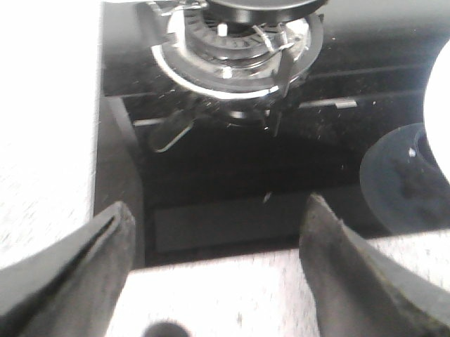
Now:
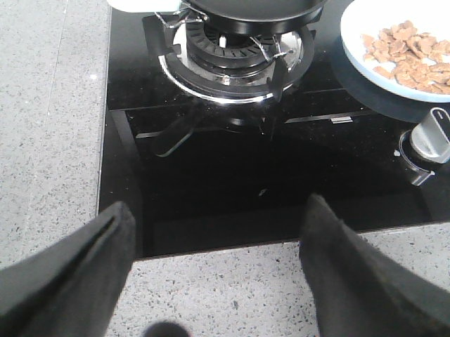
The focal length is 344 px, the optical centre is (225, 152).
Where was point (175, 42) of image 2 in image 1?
[170, 30]
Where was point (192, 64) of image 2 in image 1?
[190, 54]
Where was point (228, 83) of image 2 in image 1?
[229, 75]
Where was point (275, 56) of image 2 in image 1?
[280, 48]
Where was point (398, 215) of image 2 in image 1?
[412, 219]
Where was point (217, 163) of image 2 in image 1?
[218, 163]
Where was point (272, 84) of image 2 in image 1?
[277, 78]
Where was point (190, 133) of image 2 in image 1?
[189, 128]
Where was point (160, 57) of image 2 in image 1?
[154, 47]
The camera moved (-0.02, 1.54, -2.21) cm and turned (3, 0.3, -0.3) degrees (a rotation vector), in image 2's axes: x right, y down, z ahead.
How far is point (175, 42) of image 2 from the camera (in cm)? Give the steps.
Same point in image 1: (170, 30)
Lens distortion: small
Corrected for the turn = (170, 30) rotated by (-3, -0.3, 0.3) degrees = (170, 50)
Parallax in y = 50 - 42 = 8 px, too small to triangulate
Depth ~ 39.0 cm
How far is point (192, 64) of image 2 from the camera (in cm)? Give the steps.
Same point in image 1: (190, 54)
Lens distortion: small
Corrected for the turn = (190, 54) rotated by (-3, -0.3, 0.3) degrees = (189, 73)
Parallax in y = 73 - 64 = 9 px, too small to triangulate
Depth ~ 38.4 cm
